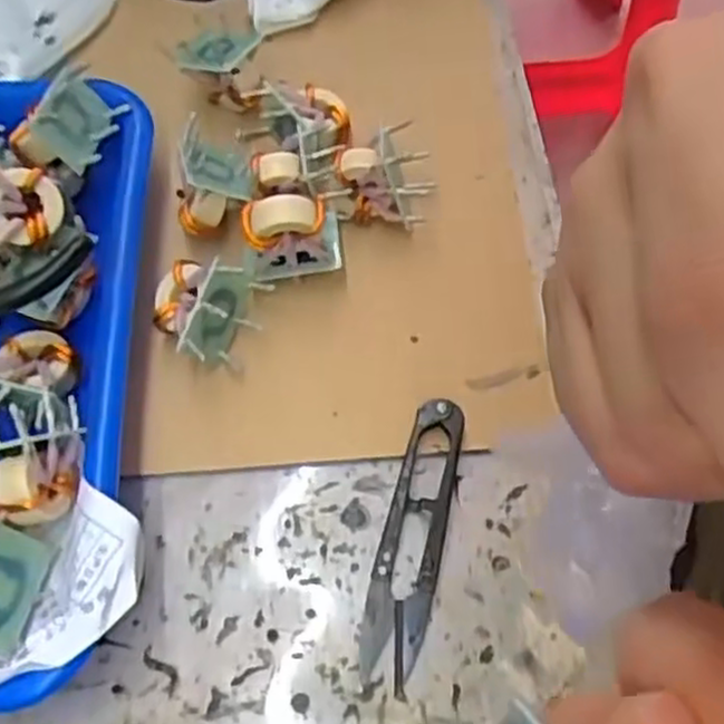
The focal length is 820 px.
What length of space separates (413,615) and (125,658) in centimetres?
10.2

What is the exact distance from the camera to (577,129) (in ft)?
3.540

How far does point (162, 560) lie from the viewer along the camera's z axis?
30.8 centimetres

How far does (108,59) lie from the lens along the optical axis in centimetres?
40.9

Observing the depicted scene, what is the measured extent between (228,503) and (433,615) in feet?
0.287

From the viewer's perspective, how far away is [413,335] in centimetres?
33.8

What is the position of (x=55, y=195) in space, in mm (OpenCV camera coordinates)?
(-113, -61, 310)

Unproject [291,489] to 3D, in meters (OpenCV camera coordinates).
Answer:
(-0.027, 0.049, 0.318)

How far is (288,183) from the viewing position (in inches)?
13.22

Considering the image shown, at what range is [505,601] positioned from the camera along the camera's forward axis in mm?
298

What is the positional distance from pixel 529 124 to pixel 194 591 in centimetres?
25.2

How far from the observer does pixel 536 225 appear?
14.19 inches

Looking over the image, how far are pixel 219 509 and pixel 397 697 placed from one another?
94mm

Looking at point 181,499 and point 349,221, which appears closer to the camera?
point 181,499

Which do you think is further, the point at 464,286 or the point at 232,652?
the point at 464,286

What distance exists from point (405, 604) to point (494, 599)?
0.033 metres

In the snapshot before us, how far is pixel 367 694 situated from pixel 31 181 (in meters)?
0.219

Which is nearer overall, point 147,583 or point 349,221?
point 147,583

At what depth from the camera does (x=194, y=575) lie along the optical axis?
306mm

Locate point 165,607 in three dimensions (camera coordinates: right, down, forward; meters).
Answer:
(-0.070, 0.088, 0.301)

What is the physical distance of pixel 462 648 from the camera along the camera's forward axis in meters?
0.291
